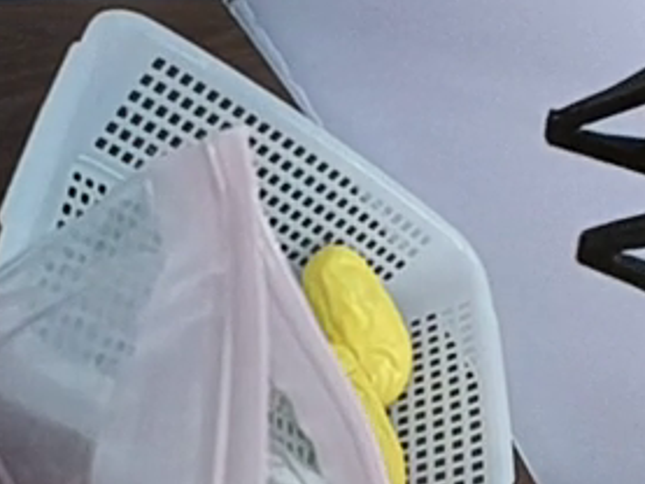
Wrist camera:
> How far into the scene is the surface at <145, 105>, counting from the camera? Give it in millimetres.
498
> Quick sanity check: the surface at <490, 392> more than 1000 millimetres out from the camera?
Nope
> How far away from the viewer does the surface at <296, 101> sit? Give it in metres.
0.785
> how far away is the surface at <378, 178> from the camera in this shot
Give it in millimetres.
565
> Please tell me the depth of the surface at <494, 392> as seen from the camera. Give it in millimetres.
527
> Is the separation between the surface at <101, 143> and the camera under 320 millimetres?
Nope
